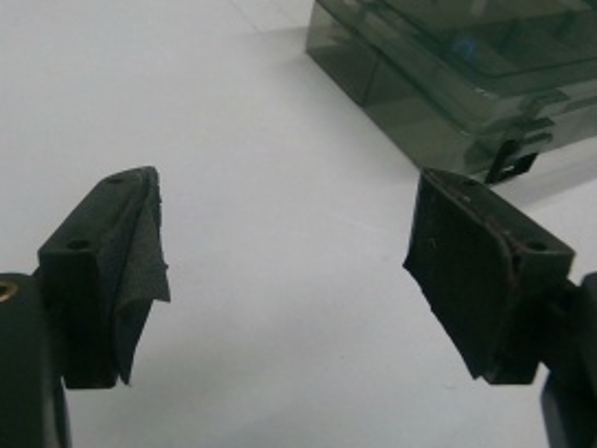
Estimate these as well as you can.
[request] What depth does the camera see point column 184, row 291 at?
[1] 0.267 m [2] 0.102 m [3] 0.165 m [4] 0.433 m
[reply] 3
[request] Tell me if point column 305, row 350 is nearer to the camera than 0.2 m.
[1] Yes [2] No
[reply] 1
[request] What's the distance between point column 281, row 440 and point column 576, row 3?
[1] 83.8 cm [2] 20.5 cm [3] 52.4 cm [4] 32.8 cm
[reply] 4
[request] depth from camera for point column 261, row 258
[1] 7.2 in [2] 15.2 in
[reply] 1
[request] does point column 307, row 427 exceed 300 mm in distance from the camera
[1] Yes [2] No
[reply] 2
